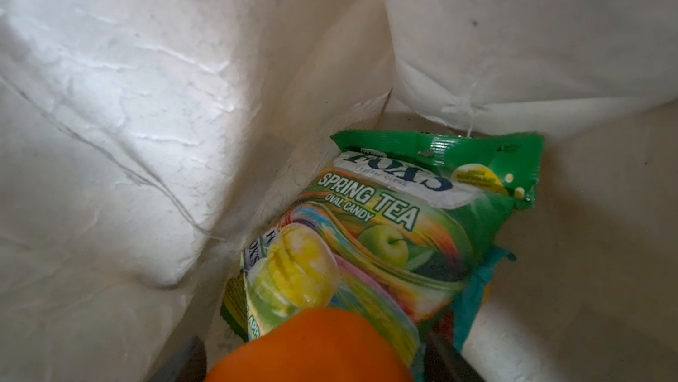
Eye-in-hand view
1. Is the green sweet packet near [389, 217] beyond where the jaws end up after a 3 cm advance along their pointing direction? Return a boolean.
true
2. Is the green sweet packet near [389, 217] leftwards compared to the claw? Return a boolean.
false
